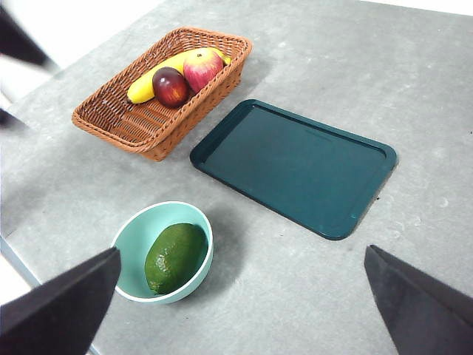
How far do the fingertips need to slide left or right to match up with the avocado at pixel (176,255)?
Left 73 millimeters

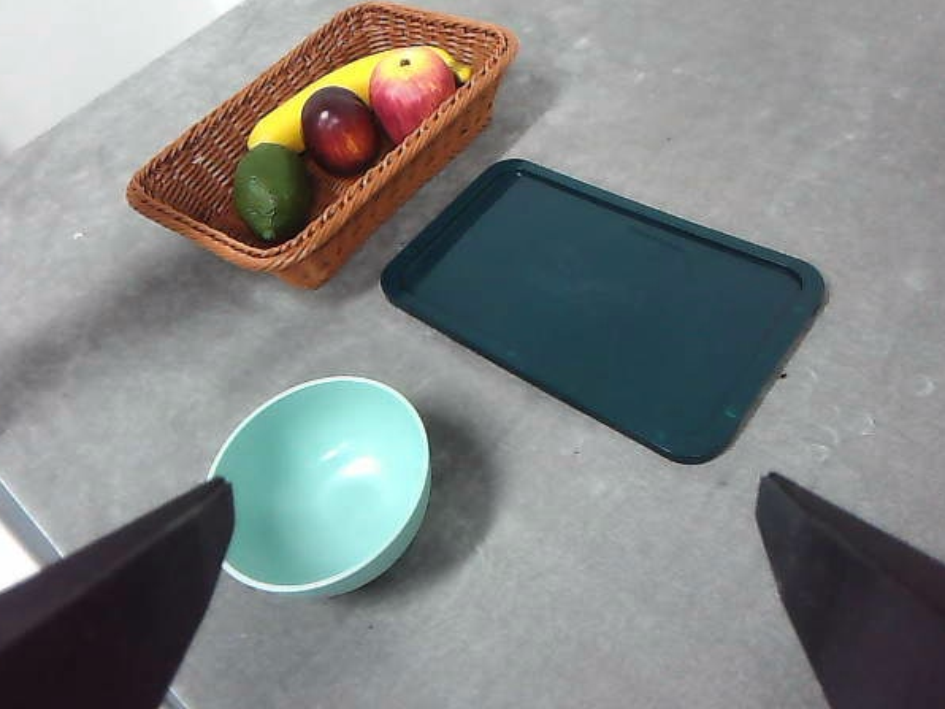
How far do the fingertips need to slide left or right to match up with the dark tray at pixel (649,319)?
Right 98 millimeters

